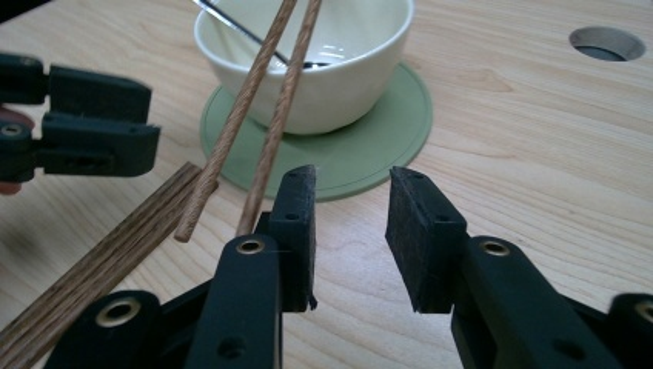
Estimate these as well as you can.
> Depth order question: does the surface at (37, 120) come after the surface at (453, 300) going away from the camera? (Y/N)
Y
> Please tell me the depth of the surface at (410, 37) as seen from the camera. Report lengths in millimetres. Answer in a sentence.
The camera is separated from the surface at (410, 37) by 286 millimeters.
> I want to know how far the surface at (119, 249) is from the camera. Report lengths in millimetres. Answer in a sentence.
The distance between the lens and the surface at (119, 249) is 179 millimeters.
> please estimate depth for the surface at (587, 280)
Report lengths in millimetres. Answer in a sentence.
Measured from the camera, the surface at (587, 280) is 153 millimeters away.
> Compute the norm of the vector from the surface at (119, 249) to the surface at (453, 300). Report lengths in millimetres. Answer in a sentence.
The surface at (119, 249) and the surface at (453, 300) are 174 millimeters apart.
> I want to know how far the surface at (194, 100) is from the camera. Report lengths in millimetres. Answer in a sentence.
The surface at (194, 100) has a depth from the camera of 259 millimeters.
> camera to the surface at (97, 40) distance pls
Report lengths in millimetres. Answer in a sentence.
The photo places the surface at (97, 40) at a depth of 332 millimeters.
